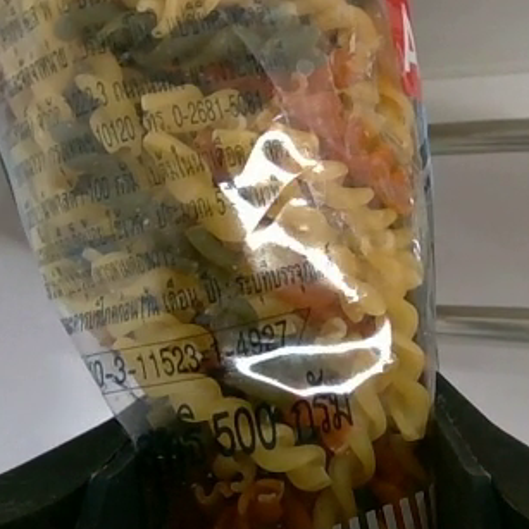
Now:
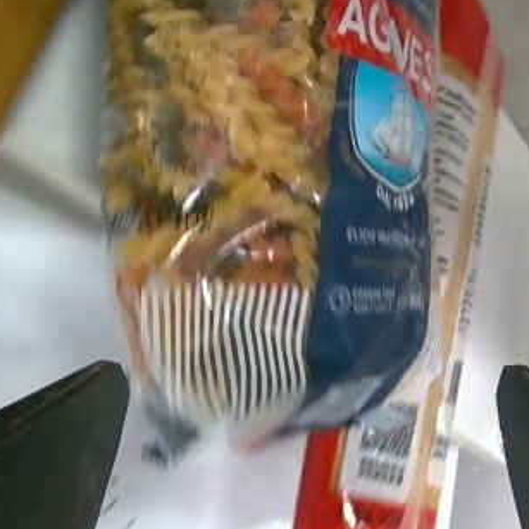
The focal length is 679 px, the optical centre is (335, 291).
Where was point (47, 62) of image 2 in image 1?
out of view
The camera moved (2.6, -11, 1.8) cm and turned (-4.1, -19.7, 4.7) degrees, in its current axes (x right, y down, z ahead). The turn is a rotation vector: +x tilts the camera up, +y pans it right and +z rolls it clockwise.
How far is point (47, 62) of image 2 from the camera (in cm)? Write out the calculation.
In image 1: out of view, so can't triangulate
Depth ≈ 19.2 cm
